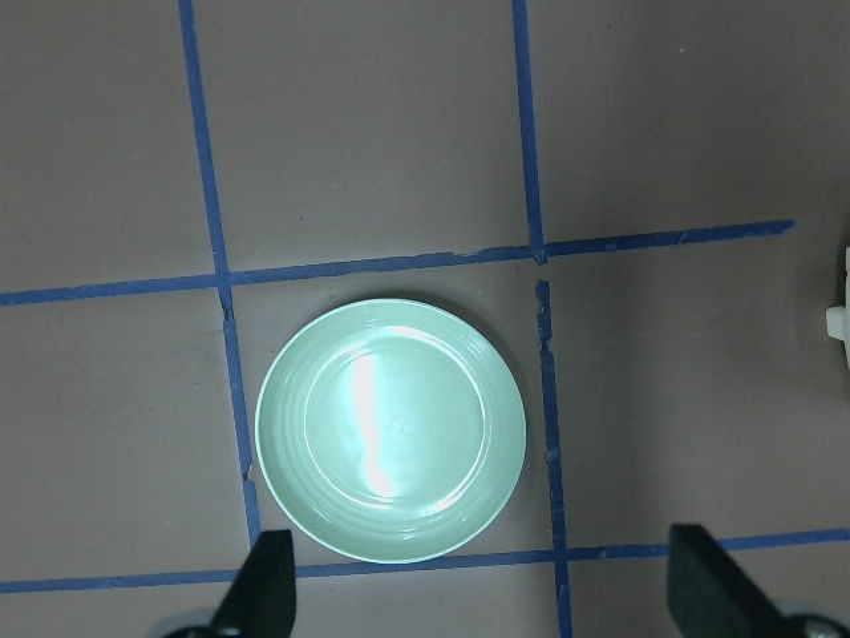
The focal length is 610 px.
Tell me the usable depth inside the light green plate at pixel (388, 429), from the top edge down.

Roughly 12 mm

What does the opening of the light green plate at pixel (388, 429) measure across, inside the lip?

Roughly 185 mm

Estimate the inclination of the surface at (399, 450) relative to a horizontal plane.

Roughly 1°

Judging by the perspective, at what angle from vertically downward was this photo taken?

Roughly 8°

